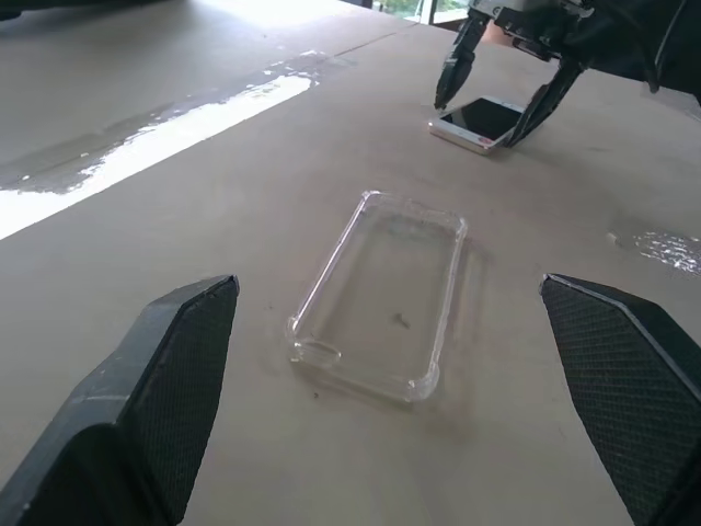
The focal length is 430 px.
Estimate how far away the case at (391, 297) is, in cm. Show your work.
Real span ≈ 5.8 cm
Edges: (319, 276), (449, 314)
Span in pixels = √((449 − 319)² + (314 − 276)²) = 135 px
Distance from the camera = focal length × real span ÷ span in pixels = 430 × 5.8 ÷ 135 = 18.5 cm
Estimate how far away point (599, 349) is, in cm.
7.9
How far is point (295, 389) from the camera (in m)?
0.15
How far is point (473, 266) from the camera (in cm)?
21.0
